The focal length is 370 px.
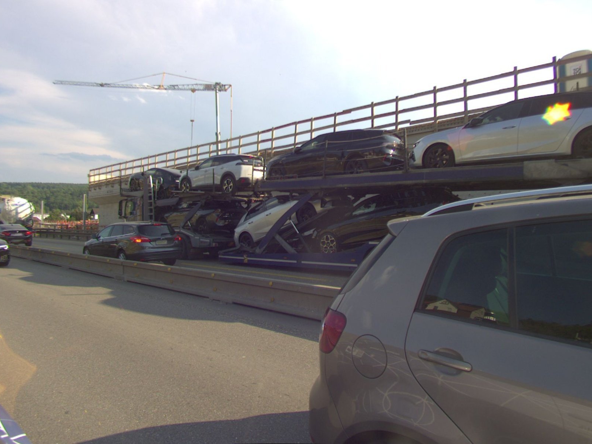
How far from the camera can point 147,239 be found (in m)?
10.4

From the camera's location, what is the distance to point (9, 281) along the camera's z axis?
9415 mm

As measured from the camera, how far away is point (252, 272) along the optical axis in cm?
1075

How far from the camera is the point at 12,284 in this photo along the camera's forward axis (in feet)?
28.5

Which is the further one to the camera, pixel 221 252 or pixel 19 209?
pixel 19 209

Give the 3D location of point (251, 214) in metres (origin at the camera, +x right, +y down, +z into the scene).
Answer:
(-1.73, -0.30, 14.13)

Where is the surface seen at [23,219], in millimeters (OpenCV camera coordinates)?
(-24744, -166, 32482)

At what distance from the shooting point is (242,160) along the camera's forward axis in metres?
12.7

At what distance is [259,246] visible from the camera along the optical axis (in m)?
11.8

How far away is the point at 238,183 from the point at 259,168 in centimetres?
88

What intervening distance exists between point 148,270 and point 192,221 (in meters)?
5.40

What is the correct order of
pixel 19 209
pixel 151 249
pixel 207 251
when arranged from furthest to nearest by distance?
pixel 19 209, pixel 207 251, pixel 151 249

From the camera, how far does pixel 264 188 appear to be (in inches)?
542

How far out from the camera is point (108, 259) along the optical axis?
9.79m

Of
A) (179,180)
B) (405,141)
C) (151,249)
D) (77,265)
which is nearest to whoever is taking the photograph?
(405,141)

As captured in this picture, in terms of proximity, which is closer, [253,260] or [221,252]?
[253,260]

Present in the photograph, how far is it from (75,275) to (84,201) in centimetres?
3561

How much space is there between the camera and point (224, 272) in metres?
10.6

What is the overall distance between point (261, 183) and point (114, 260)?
5294 mm

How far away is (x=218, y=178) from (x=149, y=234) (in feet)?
12.0

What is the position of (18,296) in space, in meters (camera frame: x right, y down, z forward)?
(-5.63, 1.47, 7.27)

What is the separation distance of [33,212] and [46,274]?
28561mm

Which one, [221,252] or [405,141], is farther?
[221,252]
